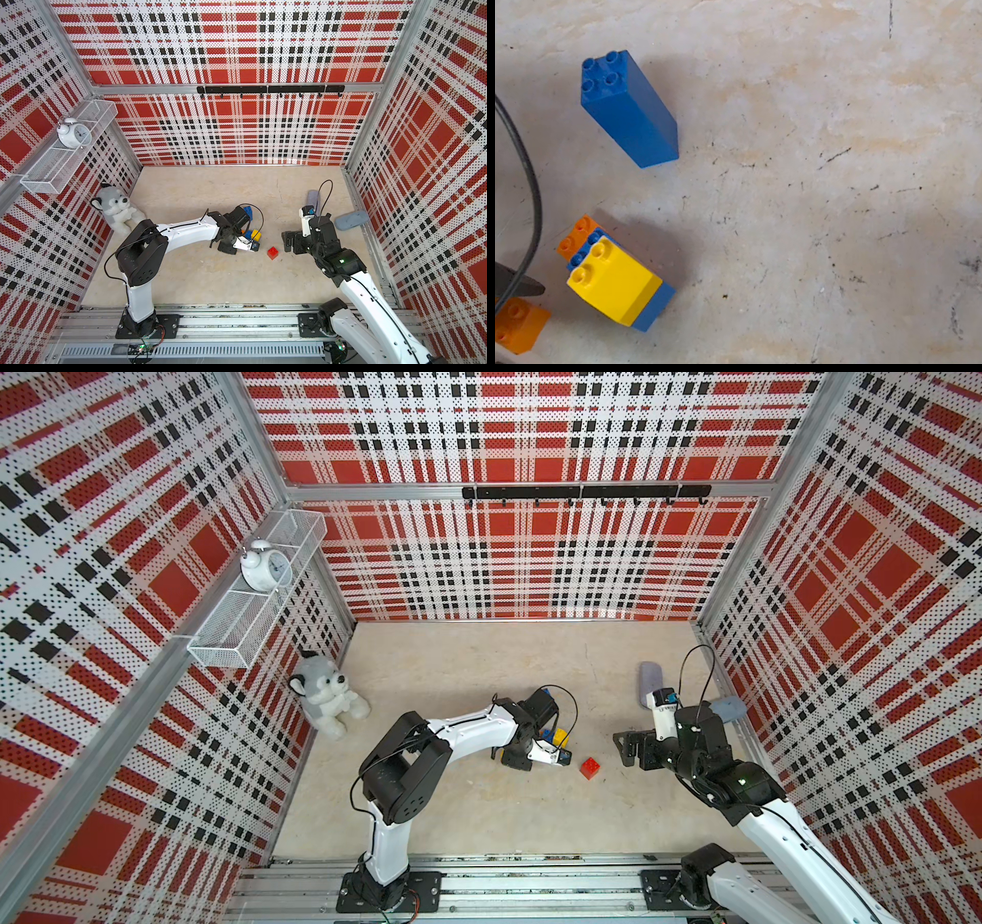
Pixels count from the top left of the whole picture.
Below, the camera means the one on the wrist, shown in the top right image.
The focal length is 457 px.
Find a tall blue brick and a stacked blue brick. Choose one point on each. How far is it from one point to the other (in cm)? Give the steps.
Tall blue brick: at (629, 109), depth ≈ 29.7 cm
Stacked blue brick: at (657, 303), depth ≈ 28.6 cm
Gap across the image ≈ 11.9 cm
Depth gap = 29.7 − 28.6 = 1.1 cm
Straight-line distance = √(gap across the image² + depth gap²) = √(11.9² + 1.1²) = 12.0 cm
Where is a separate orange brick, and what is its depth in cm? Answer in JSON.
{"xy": [511, 325], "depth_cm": 30.6}
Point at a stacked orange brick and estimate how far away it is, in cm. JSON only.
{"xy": [576, 235], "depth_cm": 32.1}
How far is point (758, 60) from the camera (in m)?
0.369
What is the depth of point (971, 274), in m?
0.275
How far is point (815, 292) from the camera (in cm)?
29.2
